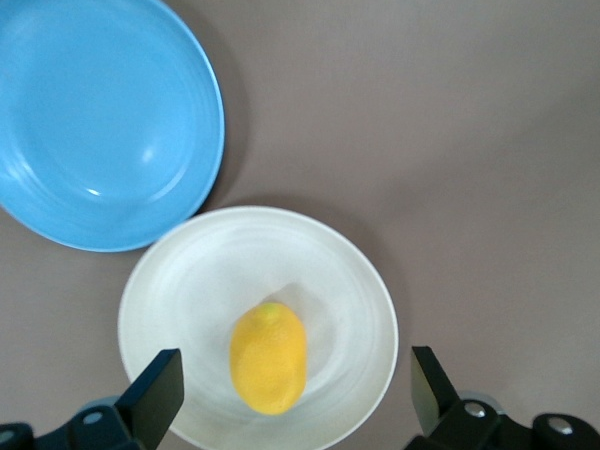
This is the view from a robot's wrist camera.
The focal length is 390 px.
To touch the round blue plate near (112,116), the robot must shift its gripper 0.151 m left, 0.119 m up and 0.150 m forward.
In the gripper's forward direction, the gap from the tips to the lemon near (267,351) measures 0.105 m.
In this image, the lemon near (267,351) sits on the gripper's left.
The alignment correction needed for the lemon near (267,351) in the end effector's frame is 0.027 m left and 0.050 m down.
